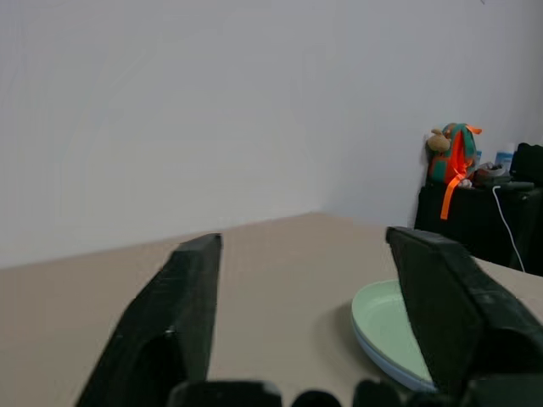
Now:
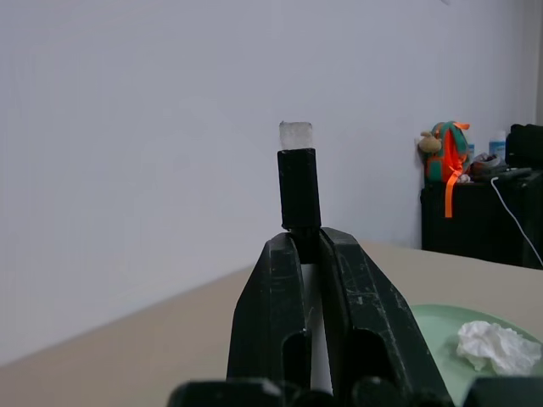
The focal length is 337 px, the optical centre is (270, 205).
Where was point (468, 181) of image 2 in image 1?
[469, 187]
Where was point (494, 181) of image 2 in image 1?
[495, 190]
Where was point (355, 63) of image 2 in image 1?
[380, 43]
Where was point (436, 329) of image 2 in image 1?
hidden
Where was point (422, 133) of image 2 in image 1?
[433, 130]
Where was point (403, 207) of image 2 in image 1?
[400, 201]
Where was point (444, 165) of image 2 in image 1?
[448, 166]
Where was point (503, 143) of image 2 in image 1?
[510, 156]
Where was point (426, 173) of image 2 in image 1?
[429, 171]
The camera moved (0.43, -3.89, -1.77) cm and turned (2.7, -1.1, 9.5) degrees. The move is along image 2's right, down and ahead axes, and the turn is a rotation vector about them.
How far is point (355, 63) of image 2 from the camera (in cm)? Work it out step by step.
Same point in image 1: (380, 43)
Lens distortion: small
With the camera's turn undone = (380, 43) rotated by (-2.7, 1.1, -9.5) degrees = (358, 45)
Disparity in y = 45 − 63 = -18 px
Pixels from centre = 45 − 205 = -160 px
Depth = (focal length × move down − pixels from centre × move ahead) ÷ disparity = (337 × (-3.89) − (-160) × (-1.77)) ÷ (-18) = (-1310.93 − 283.2) ÷ (-18) = -1594.13 ÷ (-18) = 88.6 cm
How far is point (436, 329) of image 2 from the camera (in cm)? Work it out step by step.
Same point in image 1: hidden, so can't triangulate
Depth by eye ≈ 41.3 cm
